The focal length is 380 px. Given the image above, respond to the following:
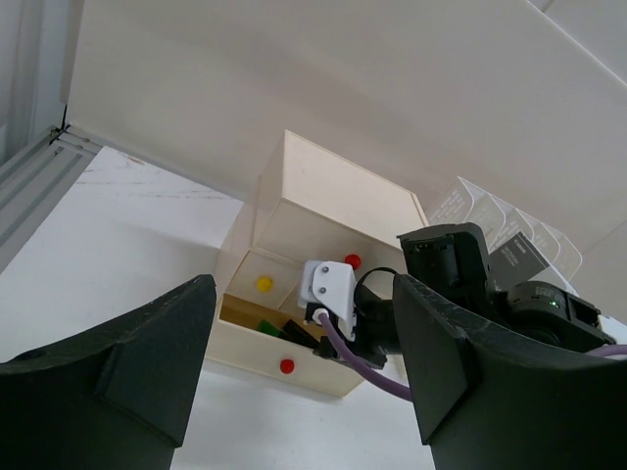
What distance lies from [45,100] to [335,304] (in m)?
0.741

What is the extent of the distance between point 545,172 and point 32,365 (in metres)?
0.924

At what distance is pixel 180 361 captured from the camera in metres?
0.114

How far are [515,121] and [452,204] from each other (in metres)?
0.216

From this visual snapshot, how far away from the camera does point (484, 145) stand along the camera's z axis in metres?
0.756

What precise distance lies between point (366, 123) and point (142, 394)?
689 millimetres

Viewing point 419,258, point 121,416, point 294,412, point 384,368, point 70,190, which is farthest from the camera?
point 384,368

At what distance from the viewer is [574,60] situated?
0.662 meters

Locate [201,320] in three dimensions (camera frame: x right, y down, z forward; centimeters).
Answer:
(-4.1, 2.8, 13.5)

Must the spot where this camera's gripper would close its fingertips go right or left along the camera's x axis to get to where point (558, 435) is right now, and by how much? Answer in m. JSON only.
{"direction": "right", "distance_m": 0.040}

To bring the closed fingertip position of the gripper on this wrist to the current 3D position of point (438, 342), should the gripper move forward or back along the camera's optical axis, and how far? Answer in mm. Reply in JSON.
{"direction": "back", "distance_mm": 56}

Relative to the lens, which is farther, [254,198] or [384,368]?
[384,368]

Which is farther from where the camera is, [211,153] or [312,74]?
[211,153]

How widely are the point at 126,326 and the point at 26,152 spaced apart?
68.5 cm

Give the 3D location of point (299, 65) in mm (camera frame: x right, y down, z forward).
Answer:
(-29, -297, 645)

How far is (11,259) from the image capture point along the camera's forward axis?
1.487 feet

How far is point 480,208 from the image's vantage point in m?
0.711

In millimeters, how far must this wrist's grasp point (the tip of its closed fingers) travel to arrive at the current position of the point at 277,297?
341

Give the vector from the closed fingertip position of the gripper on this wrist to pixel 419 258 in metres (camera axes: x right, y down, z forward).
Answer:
(0.099, 0.000, 0.195)

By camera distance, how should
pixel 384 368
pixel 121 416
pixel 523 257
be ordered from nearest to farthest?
pixel 121 416 < pixel 384 368 < pixel 523 257

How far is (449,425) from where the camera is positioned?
88mm

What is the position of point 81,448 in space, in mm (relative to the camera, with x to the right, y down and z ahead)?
(-43, 38, 70)

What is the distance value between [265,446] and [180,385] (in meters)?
0.386

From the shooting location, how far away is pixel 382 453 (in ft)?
1.709

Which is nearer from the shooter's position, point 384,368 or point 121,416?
point 121,416

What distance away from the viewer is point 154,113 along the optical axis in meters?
0.685

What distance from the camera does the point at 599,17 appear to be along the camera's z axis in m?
0.628
